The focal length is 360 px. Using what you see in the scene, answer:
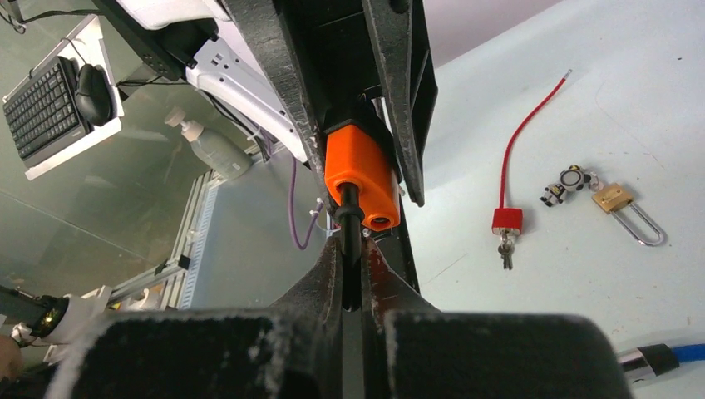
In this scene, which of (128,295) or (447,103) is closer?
(447,103)

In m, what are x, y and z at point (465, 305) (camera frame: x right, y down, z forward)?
(0.133, 0.127, 0.433)

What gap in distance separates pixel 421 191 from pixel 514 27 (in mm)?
721

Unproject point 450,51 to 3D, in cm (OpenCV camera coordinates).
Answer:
(20.1, -31.8, 75.7)

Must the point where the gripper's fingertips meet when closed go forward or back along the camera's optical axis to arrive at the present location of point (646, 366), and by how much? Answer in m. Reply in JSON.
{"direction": "forward", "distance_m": 0.152}

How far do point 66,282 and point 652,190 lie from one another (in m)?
1.94

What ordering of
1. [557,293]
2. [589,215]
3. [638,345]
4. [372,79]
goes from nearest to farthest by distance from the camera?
[372,79]
[638,345]
[557,293]
[589,215]

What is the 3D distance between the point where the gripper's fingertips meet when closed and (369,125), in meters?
0.05

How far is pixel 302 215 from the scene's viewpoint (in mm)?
687

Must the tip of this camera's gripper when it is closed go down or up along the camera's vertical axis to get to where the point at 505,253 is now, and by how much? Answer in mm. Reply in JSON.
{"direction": "down", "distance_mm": 47}

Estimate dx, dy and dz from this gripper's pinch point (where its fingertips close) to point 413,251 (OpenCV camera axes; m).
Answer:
(0.084, 0.055, 0.364)

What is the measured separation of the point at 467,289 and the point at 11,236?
1.72m

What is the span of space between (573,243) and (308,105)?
38.0 cm

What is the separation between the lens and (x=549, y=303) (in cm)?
38.4

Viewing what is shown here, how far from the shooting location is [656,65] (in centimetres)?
46.8

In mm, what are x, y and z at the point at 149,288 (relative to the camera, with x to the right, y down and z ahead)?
(-478, 202, 824)

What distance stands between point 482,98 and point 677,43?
25.2 cm

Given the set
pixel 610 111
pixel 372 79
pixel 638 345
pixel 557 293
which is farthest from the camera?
pixel 610 111

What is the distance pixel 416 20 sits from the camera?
16.4cm

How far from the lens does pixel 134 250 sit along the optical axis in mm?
1654

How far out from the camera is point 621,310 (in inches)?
13.67

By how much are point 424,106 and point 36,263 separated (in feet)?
6.05

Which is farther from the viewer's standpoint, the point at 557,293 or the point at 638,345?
the point at 557,293

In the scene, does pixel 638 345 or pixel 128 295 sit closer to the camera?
pixel 638 345

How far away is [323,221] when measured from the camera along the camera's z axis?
0.65 metres

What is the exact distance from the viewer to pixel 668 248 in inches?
13.94

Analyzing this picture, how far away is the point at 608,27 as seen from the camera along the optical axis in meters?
0.54
